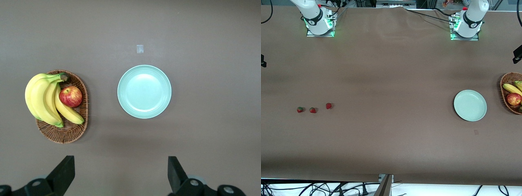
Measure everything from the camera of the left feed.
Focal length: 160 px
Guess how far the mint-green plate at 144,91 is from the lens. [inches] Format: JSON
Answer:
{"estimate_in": 23.6}
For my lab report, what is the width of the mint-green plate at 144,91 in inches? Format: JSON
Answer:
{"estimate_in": 7.9}
